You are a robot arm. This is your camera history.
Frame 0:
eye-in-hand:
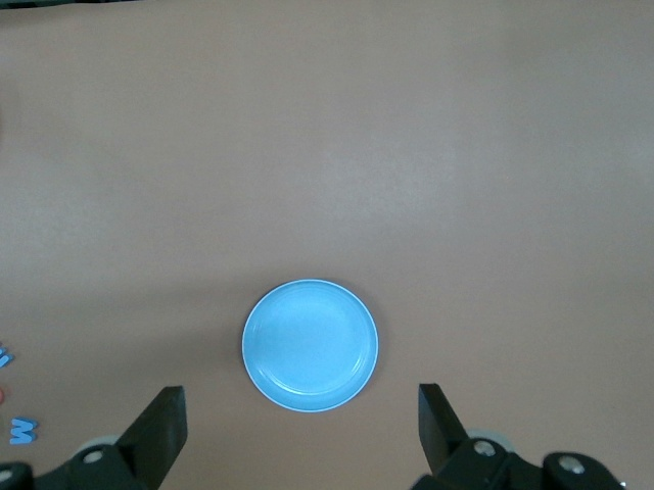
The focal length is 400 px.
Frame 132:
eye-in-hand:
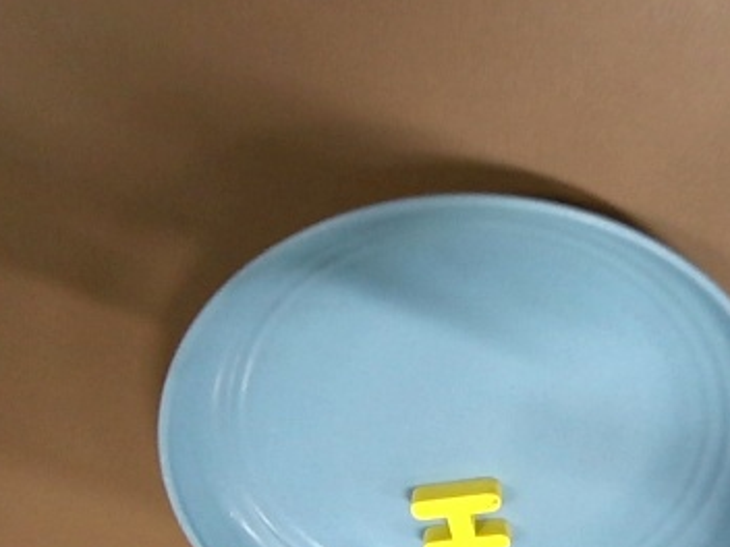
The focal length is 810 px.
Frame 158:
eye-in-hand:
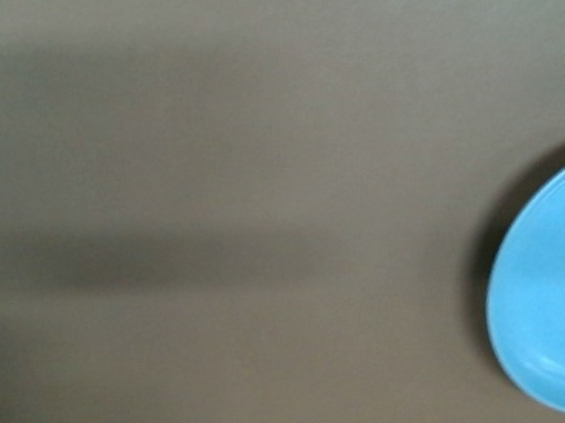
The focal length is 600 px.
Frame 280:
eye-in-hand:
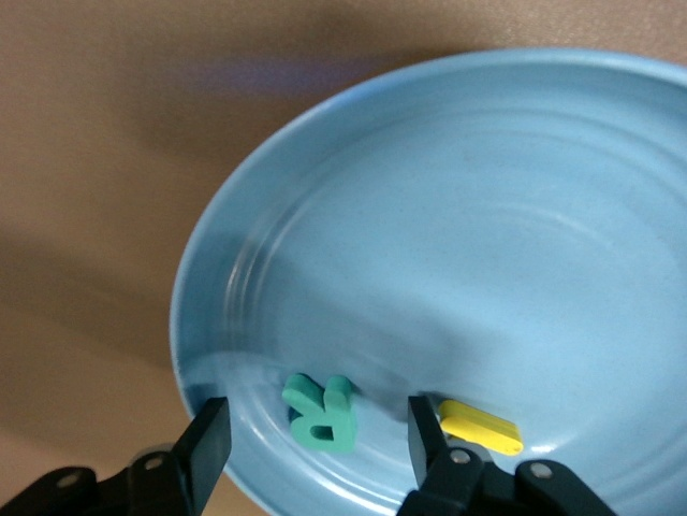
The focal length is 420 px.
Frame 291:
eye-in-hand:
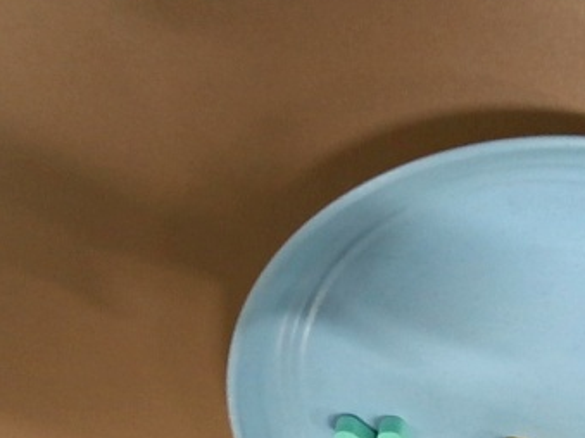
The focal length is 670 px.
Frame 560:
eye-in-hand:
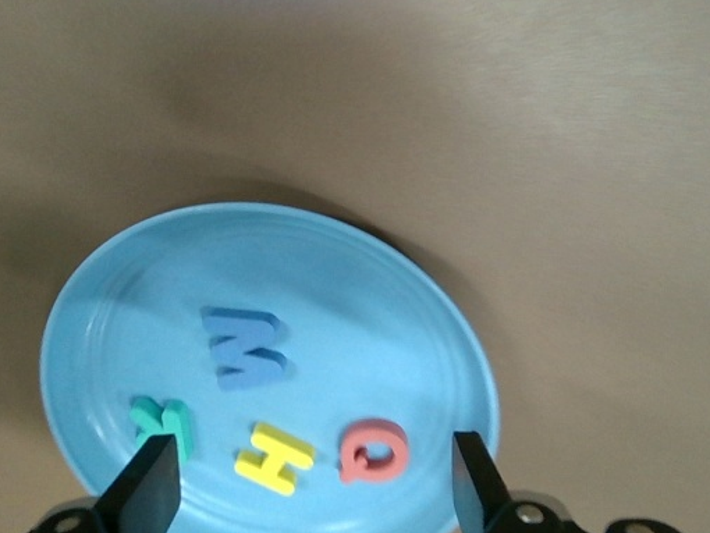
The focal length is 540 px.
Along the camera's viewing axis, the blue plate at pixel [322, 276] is 22.1 centimetres out.
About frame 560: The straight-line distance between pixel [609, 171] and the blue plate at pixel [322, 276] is 11.8 centimetres.
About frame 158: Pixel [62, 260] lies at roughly 36.2 centimetres from the camera.
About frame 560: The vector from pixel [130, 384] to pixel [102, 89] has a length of 13.2 centimetres.
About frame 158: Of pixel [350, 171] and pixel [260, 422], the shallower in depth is pixel [350, 171].
